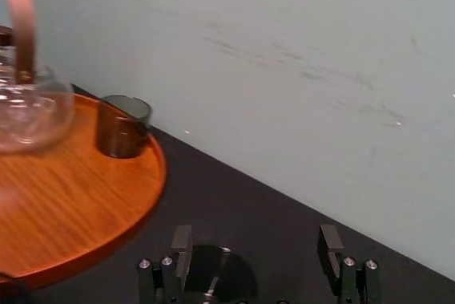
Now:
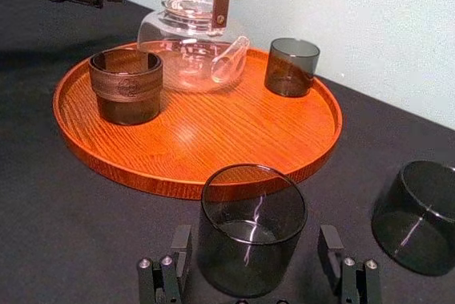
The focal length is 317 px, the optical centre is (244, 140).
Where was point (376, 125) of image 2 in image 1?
[203, 189]
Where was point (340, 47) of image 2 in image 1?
[182, 106]
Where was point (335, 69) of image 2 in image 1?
[179, 126]
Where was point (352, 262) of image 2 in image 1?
on the gripper
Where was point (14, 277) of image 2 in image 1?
out of view
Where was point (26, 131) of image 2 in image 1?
out of view
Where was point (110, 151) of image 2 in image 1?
out of view
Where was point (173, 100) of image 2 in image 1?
out of view
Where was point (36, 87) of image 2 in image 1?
out of view
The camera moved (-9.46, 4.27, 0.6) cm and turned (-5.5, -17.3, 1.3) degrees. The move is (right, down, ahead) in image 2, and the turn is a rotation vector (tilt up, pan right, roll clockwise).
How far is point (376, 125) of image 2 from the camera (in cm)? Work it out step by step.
Same point in image 1: (203, 189)
Lens distortion: small
With the camera's turn undone = (203, 189) rotated by (5.5, 17.3, -1.3) degrees = (300, 158)
Parallax in x = 300 - 376 = -76 px
Pixels from centre = 300 - 244 = 56 px
Depth = (focal length * move right - pixels from centre * move ahead) / parallax = (317 * (-9.46) - 56 * 0.6) / (-76) = (-2998.82 - 33.6) / (-76) = -3032.42 / (-76) = 39.9 cm
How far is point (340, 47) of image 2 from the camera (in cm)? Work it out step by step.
Same point in image 1: (182, 106)
Lens distortion: small
With the camera's turn undone = (182, 106) rotated by (5.5, 17.3, -1.3) degrees = (277, 76)
Parallax in x = 277 - 340 = -63 px
Pixels from centre = 277 - 244 = 33 px
Depth = (focal length * move right - pixels from centre * move ahead) / parallax = (317 * (-9.46) - 33 * 0.6) / (-63) = (-2998.82 - 19.8) / (-63) = -3018.62 / (-63) = 47.9 cm
